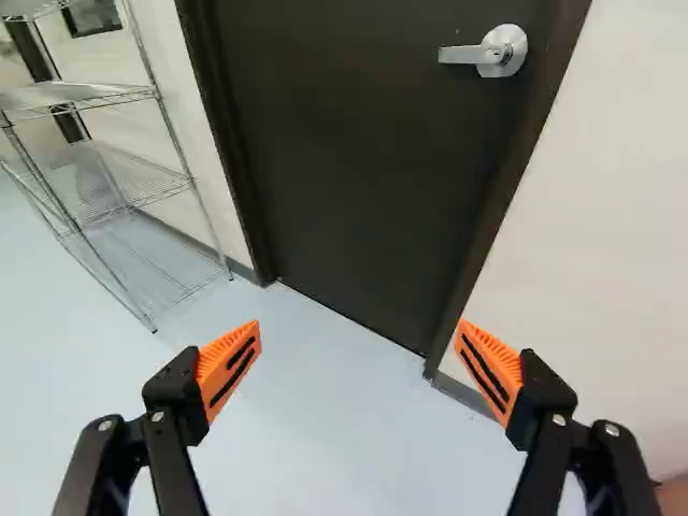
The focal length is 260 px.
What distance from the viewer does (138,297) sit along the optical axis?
127.4 cm

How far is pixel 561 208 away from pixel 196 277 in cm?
154.8

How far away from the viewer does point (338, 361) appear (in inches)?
41.26

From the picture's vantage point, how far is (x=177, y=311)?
1.23 metres

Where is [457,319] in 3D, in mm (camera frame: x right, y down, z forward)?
(308, 152, 765)

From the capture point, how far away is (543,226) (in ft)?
1.70

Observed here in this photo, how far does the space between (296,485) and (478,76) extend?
3.685ft

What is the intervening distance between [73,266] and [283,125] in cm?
161.7

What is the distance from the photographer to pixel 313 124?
0.73m

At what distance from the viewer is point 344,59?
0.59 m

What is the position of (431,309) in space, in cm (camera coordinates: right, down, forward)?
(26.7, 13.8, 88.2)

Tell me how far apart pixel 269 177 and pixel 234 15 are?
438 mm

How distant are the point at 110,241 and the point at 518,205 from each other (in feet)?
7.22

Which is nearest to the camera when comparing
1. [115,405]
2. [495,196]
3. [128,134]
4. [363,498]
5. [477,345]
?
[477,345]

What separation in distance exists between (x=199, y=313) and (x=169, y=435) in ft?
4.33

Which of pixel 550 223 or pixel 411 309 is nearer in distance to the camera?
pixel 550 223

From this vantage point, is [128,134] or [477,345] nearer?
[477,345]

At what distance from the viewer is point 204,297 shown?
129.5cm

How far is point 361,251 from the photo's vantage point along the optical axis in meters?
0.91

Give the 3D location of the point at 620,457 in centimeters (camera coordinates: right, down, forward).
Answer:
(9.6, 6.8, 8.8)

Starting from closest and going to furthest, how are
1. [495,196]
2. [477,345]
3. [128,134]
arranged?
[477,345] → [495,196] → [128,134]

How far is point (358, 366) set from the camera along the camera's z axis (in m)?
1.04
